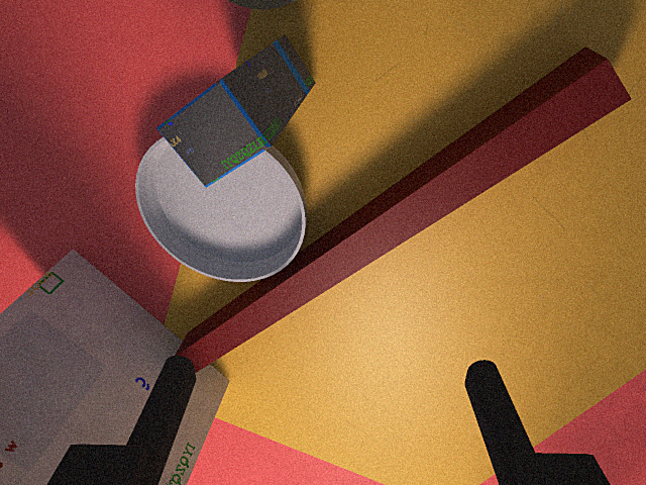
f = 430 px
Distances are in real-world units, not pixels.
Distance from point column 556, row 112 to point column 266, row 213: 14 centimeters
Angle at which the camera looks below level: 55°
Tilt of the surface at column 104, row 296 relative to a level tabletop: 90°
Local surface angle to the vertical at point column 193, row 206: 90°
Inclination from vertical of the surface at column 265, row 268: 10°
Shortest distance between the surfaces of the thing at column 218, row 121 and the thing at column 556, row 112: 6 centimeters
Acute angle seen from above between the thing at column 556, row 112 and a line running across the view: 44°
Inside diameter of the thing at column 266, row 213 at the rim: 9 centimeters
